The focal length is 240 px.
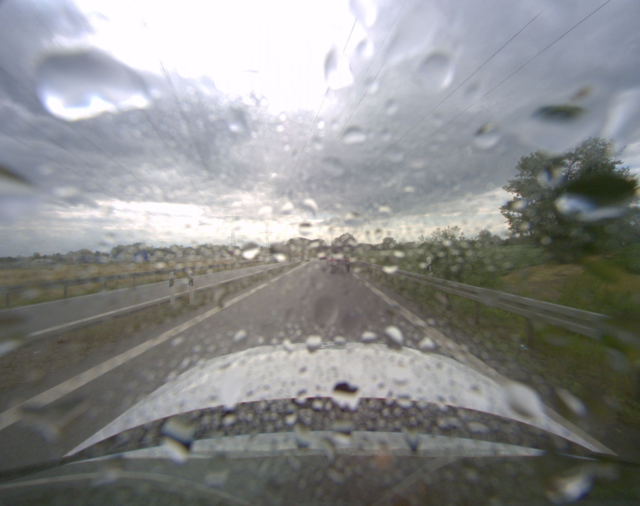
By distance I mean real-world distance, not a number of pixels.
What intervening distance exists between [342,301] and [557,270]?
4188cm

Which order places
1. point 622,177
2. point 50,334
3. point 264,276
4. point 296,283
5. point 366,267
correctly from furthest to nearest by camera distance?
point 622,177, point 366,267, point 264,276, point 296,283, point 50,334

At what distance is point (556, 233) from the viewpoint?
43624mm

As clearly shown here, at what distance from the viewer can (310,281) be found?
12.9m

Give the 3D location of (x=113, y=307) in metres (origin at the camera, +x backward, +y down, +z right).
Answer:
(-7.21, 1.66, -6.34)

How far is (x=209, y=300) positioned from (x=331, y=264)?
10609 mm

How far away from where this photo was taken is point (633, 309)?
4939 millimetres

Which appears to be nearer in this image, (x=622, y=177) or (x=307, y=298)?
(x=307, y=298)

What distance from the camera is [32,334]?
15.9 ft

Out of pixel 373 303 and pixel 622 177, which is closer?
pixel 373 303

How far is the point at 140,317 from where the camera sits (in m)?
6.07

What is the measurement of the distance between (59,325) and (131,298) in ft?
14.5

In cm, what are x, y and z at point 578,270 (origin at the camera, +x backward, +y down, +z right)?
(-3183, 250, 3381)

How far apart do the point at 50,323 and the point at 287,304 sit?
546cm

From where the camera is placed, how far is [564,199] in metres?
41.1

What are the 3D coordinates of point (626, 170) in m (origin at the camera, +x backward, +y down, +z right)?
(-44.45, -14.92, 55.96)

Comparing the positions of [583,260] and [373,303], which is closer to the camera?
[373,303]

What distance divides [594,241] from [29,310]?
79.9 metres

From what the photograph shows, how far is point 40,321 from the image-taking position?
19.7 ft

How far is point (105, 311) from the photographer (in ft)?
21.6

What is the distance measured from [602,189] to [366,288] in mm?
56377

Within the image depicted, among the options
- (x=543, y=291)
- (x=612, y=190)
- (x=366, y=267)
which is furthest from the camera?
(x=612, y=190)

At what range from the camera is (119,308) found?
6991 mm
